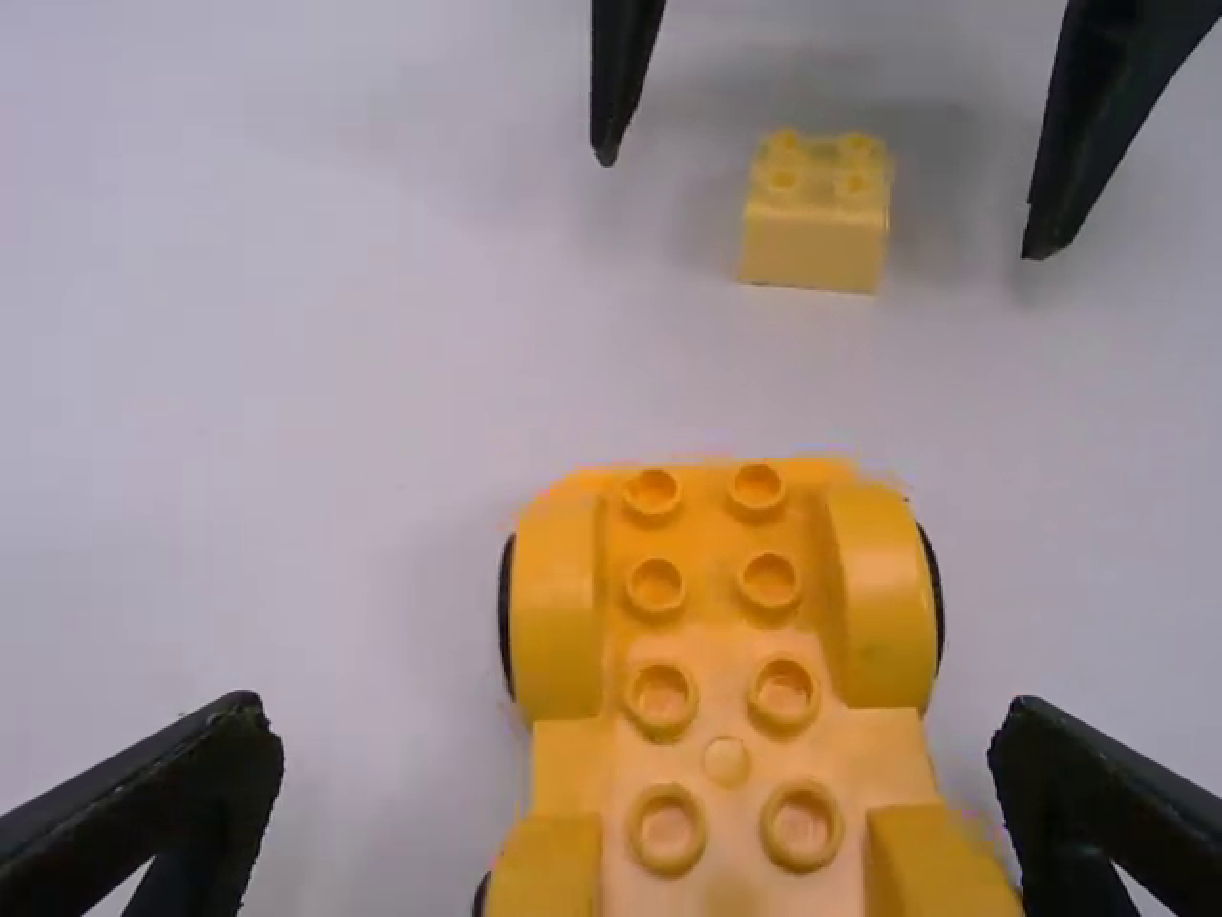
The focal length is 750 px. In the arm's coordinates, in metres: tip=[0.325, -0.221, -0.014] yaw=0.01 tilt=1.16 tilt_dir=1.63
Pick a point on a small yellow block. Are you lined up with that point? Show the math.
Small yellow block: pixel (816, 214)
Where the gripper would land if lowered straight down: (633, 743)
Gap right in the picture ~ 0.042 m
Gap up in the picture ~ 0.113 m
Picture right, in the arm's axes = (cos(yaw), sin(yaw)) = (cos(0.01), sin(0.01)) = (1.000, 0.010)
Picture up, in the arm's axes = (-sin(yaw), cos(yaw)) = (-0.010, 1.000)
Move = gap right * picture right + gap up * picture up = 0.042 * (1.000, 0.010) + 0.113 * (-0.010, 1.000) = (0.041, 0.113) m
New position = tip + move = (0.325, -0.221) + (0.041, 0.113) = (0.366, -0.108) m
Distance to move = sqrt(0.041**2 + 0.113**2) = 0.120 m
Lined up (within 0.02 m)? 0.120 >= 0.02, so no
